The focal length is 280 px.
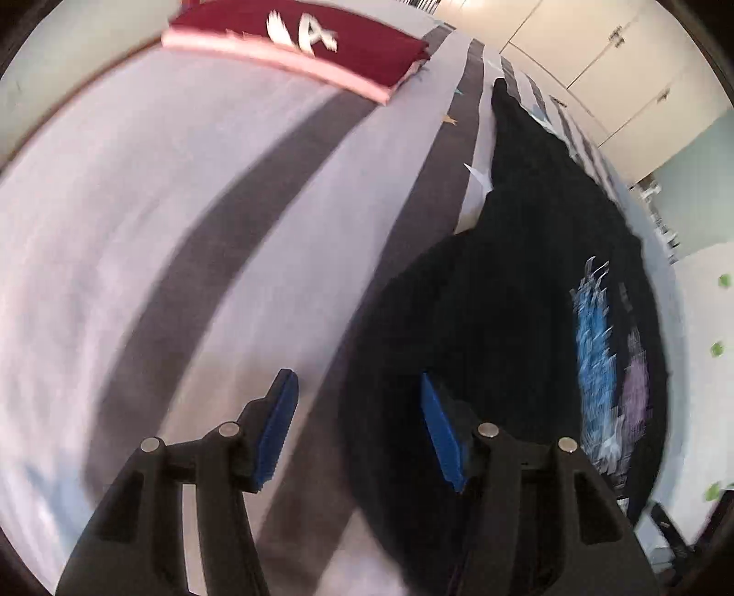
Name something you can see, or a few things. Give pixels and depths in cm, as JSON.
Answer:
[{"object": "striped grey-and-white bed cover", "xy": [192, 239], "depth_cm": 11.5}]

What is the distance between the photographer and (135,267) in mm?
102

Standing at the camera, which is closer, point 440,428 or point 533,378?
point 440,428

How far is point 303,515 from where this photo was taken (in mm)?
96

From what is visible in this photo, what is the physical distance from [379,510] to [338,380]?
2.54 inches

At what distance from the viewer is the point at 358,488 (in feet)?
0.344

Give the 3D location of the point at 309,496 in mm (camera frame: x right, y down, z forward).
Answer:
(-22, 86, 100)

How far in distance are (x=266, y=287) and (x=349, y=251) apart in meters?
0.044

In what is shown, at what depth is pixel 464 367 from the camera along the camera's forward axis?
0.405 ft

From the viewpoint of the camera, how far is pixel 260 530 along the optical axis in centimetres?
8.8

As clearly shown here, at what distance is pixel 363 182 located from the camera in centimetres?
15.3

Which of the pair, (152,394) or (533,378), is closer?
(152,394)

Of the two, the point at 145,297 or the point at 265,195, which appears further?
the point at 265,195

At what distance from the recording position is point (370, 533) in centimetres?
10.0

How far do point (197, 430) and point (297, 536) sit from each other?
0.214 ft

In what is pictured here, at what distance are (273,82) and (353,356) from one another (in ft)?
0.681

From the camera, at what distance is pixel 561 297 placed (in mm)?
151

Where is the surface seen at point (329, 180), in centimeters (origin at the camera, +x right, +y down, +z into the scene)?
(-1.7, -6.6, 14.7)
